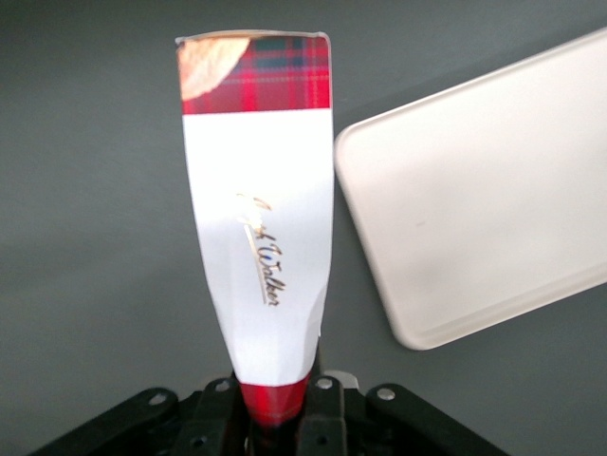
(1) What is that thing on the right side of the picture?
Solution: A pale, tray-like object with rounded corners
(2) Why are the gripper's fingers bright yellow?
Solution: They aren't yellow; the gripper's fingers are black.
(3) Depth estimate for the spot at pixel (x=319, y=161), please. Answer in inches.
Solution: The camera is 3.7 in from the spot at pixel (x=319, y=161).
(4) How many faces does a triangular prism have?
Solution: A triangular prism has five faces: two triangles and three quadrilaterals.
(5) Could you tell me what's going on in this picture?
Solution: A black gripper at the bottom is holding a white carton with red tartan ends and gold and dark script lettering. To the right, a pale, tray-like object with rounded corners is partly in view. Both are seen against a plain dark grey surface.
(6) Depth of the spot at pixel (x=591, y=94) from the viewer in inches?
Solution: I'd say 14.9 in.
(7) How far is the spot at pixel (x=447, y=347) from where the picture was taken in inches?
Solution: Maybe 16.0 in.
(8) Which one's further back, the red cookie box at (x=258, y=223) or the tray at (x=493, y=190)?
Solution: The tray is more distant.
